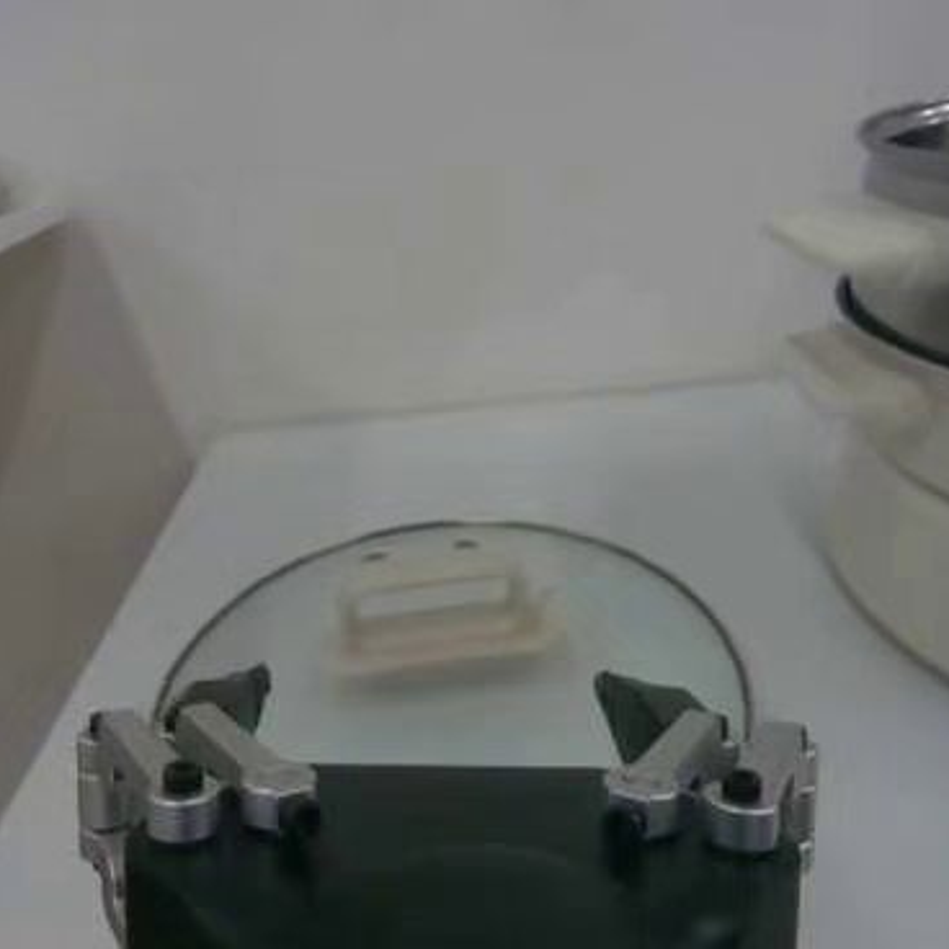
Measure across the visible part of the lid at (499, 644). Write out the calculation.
Physical size ≈ 27.7 cm
Edges: (189, 644), (731, 644)
Size in the image = 731 - 189 = 542 px
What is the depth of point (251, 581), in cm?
50.4
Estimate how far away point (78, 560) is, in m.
0.776
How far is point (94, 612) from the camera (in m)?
0.802
